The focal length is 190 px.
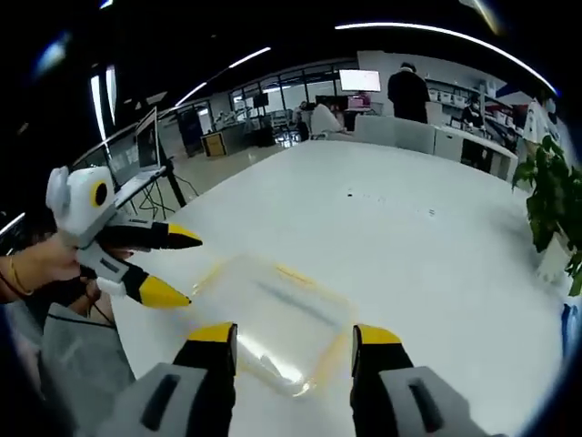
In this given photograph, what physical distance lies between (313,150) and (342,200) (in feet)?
1.557

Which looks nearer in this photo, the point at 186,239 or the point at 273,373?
the point at 273,373

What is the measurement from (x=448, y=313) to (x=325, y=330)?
0.179 metres

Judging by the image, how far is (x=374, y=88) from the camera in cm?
200.2

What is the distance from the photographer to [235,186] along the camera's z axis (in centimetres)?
62.4

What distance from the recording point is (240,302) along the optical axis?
268 millimetres

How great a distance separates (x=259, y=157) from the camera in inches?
135.23

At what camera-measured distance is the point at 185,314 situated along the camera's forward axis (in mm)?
259

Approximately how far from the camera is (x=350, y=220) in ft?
1.227

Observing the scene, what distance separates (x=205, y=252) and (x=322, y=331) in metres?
0.284

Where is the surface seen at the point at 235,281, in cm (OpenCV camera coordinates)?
(-9.6, 8.0, 30.2)

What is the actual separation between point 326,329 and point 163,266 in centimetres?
37.0

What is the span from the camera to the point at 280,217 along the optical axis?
1.393 feet

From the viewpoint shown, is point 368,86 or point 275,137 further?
point 275,137

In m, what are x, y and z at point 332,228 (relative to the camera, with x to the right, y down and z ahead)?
(0.076, -0.008, 0.365)

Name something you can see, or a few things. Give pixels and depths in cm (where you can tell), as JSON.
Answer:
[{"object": "container", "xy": [273, 313], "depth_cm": 24.8}, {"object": "plant", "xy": [554, 206]}]

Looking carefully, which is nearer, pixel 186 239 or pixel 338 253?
pixel 186 239

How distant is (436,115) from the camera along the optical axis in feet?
5.459
